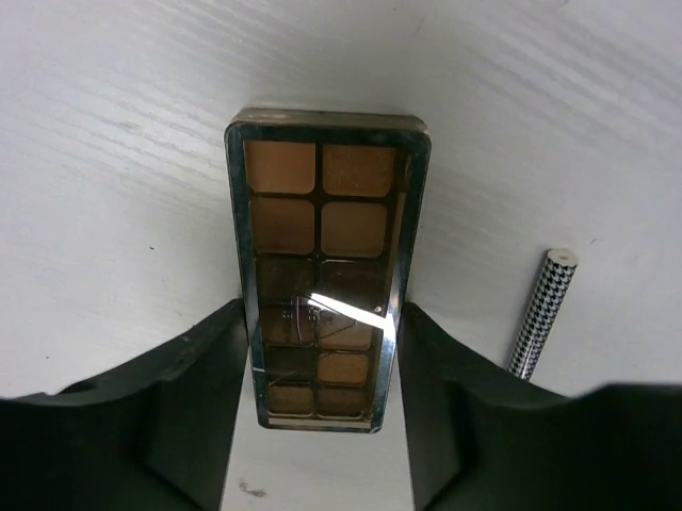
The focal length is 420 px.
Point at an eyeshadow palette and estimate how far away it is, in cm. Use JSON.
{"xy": [327, 183], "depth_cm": 10.9}
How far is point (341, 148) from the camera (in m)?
0.104
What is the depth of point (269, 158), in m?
0.105
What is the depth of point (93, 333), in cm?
16.0
